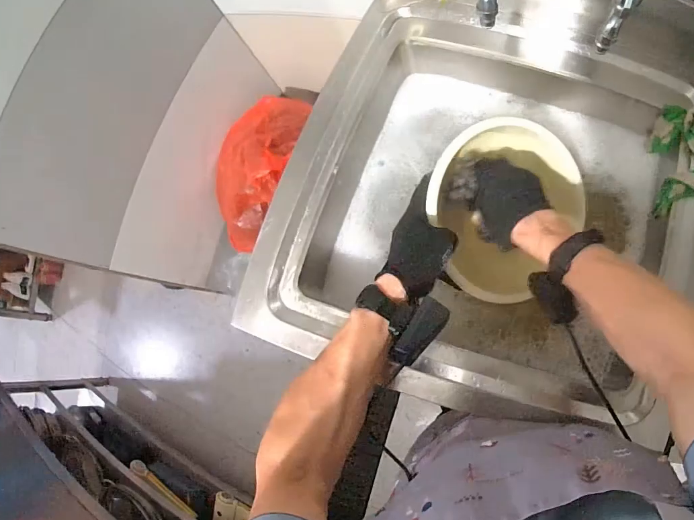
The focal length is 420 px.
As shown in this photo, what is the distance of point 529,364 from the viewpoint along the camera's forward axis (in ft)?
1.76

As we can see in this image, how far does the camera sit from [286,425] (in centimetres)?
36.0

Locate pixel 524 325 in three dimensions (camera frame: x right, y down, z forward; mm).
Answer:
(252, 95, 547)

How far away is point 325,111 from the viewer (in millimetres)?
574

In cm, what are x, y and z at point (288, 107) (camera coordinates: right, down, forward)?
(-17.9, -40.6, 107.6)

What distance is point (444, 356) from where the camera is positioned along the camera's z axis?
1.585 feet

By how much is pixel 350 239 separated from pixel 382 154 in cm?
14.5

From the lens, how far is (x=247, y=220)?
98.2 centimetres

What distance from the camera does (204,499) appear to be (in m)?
1.36

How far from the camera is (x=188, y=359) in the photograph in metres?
1.77

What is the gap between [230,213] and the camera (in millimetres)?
1018

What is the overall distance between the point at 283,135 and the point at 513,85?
558 mm

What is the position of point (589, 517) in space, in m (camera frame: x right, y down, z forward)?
(0.134, 0.160, 0.182)

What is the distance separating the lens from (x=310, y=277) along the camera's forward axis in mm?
578

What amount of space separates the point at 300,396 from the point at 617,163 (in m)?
0.57

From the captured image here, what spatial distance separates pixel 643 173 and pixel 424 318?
0.44 metres
